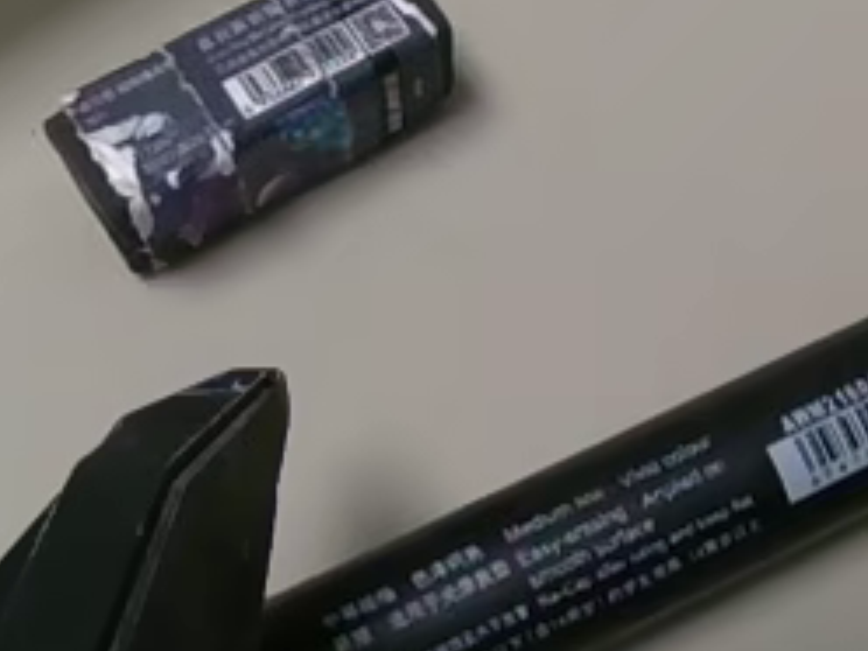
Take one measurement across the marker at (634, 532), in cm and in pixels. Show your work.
True size ≈ 1.7 cm
Edge pixels: (593, 450), (674, 609)
Size in the image = √((674 - 593)² + (609 - 450)²) = 178 px
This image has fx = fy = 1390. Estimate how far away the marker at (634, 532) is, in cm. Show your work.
Depth = focal length · true size / size in the image = 1390 · 1.7 / 178 = 13.3 cm
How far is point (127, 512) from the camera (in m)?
0.094
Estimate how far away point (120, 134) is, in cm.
14.1
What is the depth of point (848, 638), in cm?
13.9
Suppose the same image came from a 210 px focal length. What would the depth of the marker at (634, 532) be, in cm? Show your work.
Depth = focal length · true size / size in the image = 210 · 1.7 / 178 = 2.0 cm
